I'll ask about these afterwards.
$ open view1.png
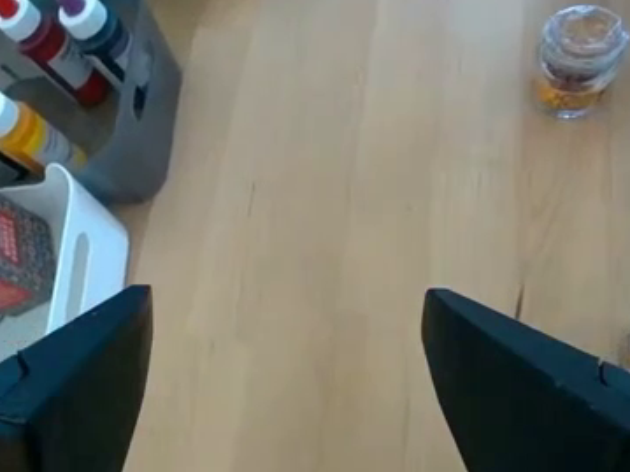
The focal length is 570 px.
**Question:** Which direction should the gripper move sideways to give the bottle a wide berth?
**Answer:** right

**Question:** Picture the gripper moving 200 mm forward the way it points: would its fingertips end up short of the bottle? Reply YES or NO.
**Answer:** YES.

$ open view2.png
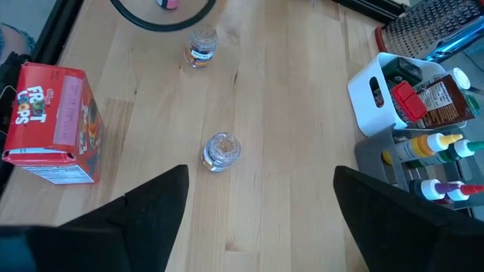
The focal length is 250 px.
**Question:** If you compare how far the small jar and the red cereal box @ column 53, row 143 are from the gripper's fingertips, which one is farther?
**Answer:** small jar

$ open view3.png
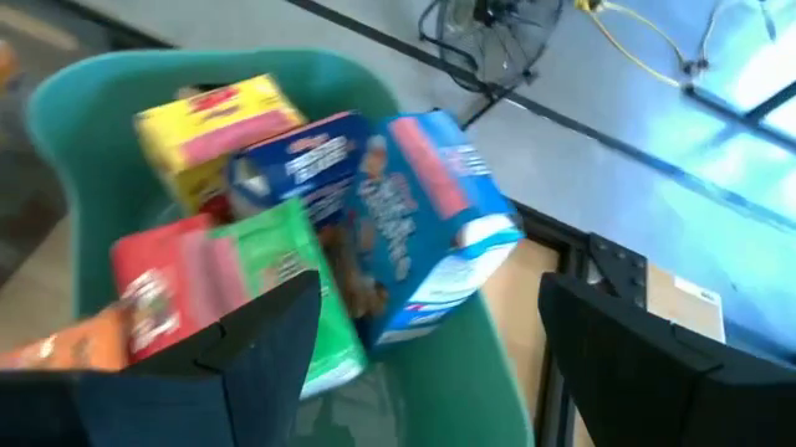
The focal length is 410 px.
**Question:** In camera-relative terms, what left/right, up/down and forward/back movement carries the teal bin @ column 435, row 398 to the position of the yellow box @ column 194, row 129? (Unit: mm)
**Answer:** left: 121, up: 150, back: 46

